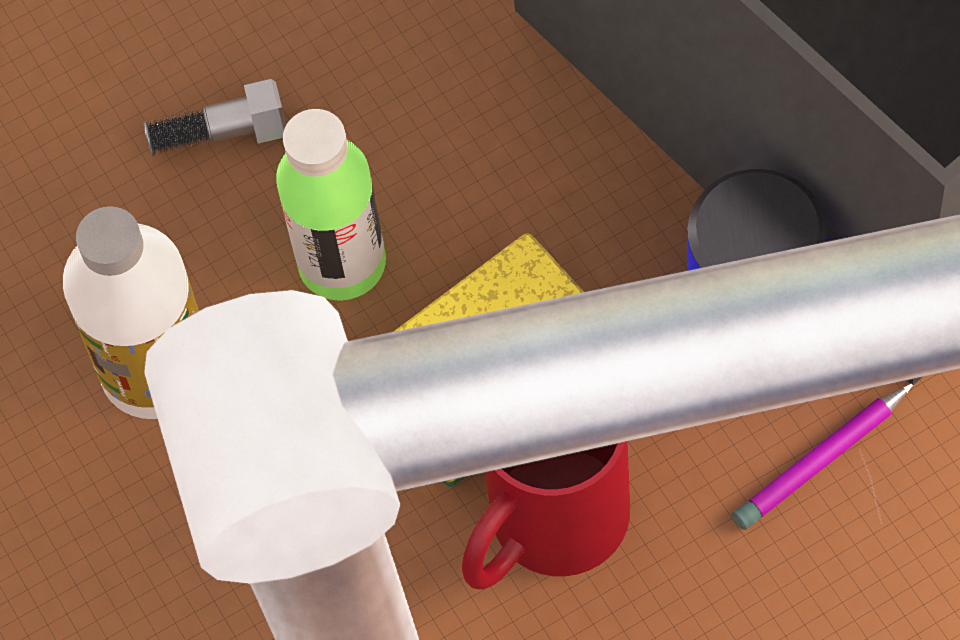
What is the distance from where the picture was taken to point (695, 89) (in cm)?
157.3

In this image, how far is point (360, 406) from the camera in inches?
35.12

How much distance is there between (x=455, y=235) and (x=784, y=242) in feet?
0.707

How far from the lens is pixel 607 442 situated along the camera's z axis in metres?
0.925

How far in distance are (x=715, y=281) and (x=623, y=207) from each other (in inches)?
28.89

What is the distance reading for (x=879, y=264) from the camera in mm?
930

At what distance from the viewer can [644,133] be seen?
5.494 feet

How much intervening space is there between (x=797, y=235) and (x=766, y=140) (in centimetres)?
5.8

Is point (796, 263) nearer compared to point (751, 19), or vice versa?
point (796, 263)

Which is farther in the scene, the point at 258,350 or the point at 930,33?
the point at 930,33

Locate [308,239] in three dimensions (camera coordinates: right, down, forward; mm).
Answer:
(-85, -40, 1584)

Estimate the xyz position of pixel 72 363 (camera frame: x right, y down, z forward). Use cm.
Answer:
(-20.9, 2.2, 163.8)

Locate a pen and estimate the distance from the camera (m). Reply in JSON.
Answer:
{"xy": [817, 459], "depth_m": 1.581}

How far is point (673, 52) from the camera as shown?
61.54 inches

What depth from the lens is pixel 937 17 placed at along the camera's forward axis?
169.0cm

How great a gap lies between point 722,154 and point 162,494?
32.9 centimetres

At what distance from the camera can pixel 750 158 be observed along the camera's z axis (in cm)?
157.5

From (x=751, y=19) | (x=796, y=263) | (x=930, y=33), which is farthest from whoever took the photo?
(x=930, y=33)
